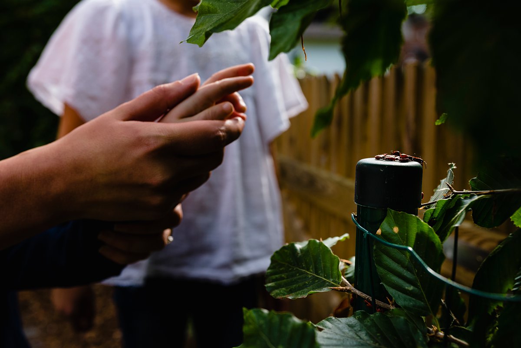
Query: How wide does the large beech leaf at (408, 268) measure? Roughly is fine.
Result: 4 centimetres
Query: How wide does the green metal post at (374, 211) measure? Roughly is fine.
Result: 4 centimetres
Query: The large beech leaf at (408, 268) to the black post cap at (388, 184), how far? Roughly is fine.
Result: 5 centimetres
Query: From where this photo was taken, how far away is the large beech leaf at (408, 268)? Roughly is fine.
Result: 37 centimetres
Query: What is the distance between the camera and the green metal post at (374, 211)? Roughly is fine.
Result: 40 centimetres
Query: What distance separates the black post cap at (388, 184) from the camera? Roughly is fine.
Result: 39 centimetres
